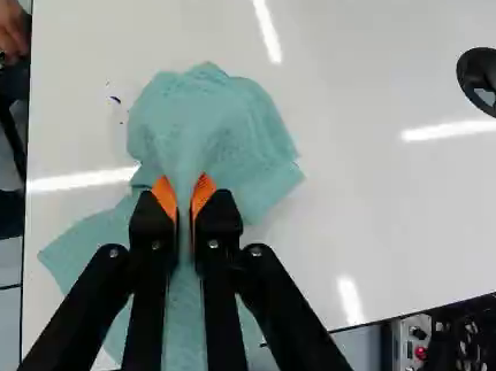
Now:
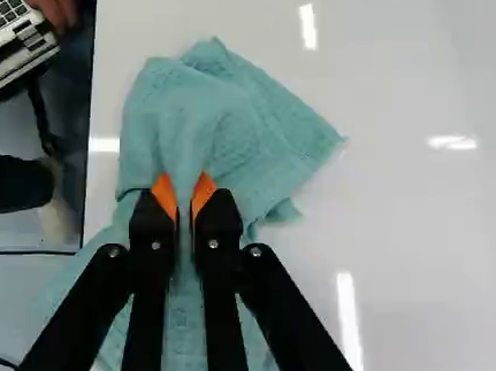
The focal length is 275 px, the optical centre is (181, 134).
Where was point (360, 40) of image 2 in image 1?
[237, 31]
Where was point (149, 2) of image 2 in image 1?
[72, 22]
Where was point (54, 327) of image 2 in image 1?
on the gripper
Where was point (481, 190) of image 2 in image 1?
[339, 129]
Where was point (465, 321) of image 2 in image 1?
[337, 231]
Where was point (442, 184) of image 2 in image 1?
[307, 128]
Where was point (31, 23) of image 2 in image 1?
out of view
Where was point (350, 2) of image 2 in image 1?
[228, 5]
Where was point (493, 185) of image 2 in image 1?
[349, 125]
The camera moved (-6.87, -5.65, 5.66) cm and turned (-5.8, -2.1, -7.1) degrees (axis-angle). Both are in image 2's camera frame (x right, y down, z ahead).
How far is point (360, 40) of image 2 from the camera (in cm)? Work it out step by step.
In image 1: (237, 31)
Lens distortion: small
Without the rotation = (237, 31) rotated by (5.8, 2.1, 7.1) degrees = (265, 6)
Shift in x = 265 - 360 = -95 px
Pixels from centre = 265 - 181 = 84 px
Depth = (focal length · move right - pixels from centre · move ahead) / shift = (275 · (-6.87) - 84 · 5.66) / (-95) = (-1889.25 - 475.44) / (-95) = -2364.69 / (-95) = 24.9 cm
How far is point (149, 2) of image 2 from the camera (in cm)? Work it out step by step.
In image 1: (72, 22)
Lens distortion: small
Without the rotation = (72, 22) rotated by (5.8, 2.1, 7.1) degrees = (95, -23)
Shift in x = 95 - 149 = -54 px
Pixels from centre = 95 - 181 = -86 px
Depth = (focal length · move right - pixels from centre · move ahead) / shift = (275 · (-6.87) - (-86) · 5.66) / (-54) = (-1889.25 - (-486.76)) / (-54) = -1402.49 / (-54) = 26.0 cm
